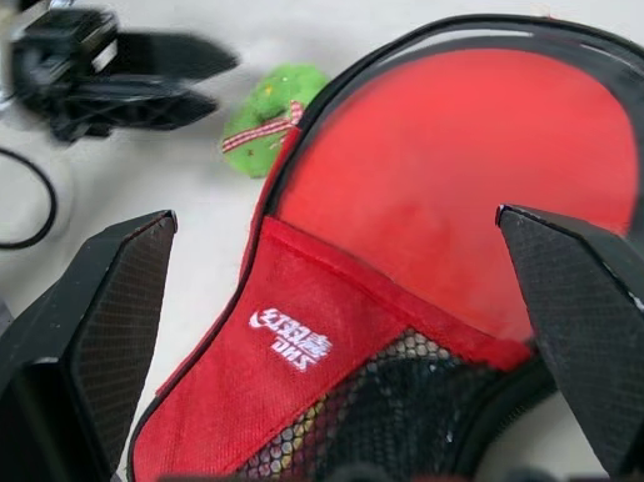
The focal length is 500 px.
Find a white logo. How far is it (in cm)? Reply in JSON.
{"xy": [296, 344], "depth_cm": 20.4}
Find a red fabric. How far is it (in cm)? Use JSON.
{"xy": [403, 179], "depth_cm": 23.8}
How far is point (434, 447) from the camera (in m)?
0.162
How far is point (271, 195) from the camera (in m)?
0.255
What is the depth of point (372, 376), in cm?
18.4
